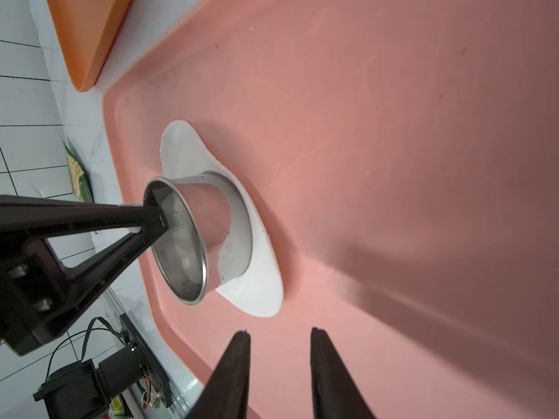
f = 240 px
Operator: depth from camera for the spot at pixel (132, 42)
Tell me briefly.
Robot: Its depth is about 19.6 centimetres.
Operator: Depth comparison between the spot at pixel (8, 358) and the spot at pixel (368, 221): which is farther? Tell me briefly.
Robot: The spot at pixel (8, 358) is more distant.
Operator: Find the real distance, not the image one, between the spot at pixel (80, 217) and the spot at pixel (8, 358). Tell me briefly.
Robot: Close to 70.3 centimetres.
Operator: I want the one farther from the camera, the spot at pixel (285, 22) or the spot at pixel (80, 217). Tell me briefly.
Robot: The spot at pixel (80, 217), by depth.
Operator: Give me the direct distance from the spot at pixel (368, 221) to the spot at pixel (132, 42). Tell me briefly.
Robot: They're about 22.9 centimetres apart.
